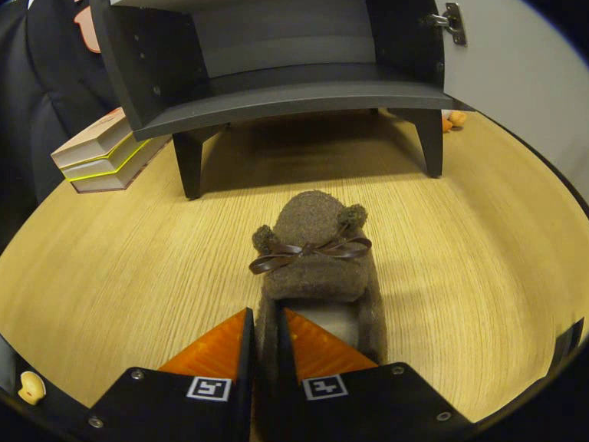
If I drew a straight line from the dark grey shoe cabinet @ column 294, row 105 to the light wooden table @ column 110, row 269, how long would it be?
0.275 m

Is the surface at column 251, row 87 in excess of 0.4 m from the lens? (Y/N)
N

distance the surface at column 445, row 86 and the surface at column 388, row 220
0.183 m

